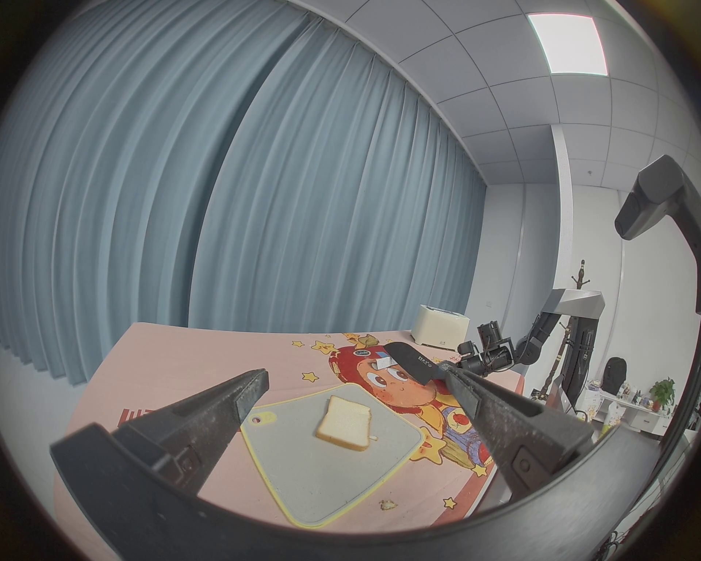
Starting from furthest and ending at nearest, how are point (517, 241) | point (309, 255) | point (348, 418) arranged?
point (517, 241) → point (309, 255) → point (348, 418)

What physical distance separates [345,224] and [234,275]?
71.5 cm

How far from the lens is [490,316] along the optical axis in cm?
228.5

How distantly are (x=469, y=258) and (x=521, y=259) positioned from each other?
2.483 feet

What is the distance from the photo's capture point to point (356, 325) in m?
1.387

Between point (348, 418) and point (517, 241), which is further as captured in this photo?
point (517, 241)

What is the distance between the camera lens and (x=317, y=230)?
1.081 m

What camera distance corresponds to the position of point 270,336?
1.744 feet

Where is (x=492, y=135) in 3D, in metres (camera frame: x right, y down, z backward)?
(1.578, -1.597, -1.469)

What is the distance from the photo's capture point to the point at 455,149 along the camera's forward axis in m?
1.761

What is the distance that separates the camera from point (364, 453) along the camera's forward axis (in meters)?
0.217

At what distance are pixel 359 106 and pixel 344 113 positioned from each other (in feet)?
0.461

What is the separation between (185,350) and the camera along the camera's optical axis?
0.326m

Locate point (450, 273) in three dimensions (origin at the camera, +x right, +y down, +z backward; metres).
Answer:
(1.162, -0.075, -2.048)

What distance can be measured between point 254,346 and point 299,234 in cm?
71.7

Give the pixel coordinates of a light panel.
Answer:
(569, 43)

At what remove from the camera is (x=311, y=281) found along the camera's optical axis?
43.95 inches

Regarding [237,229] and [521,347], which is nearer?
[521,347]
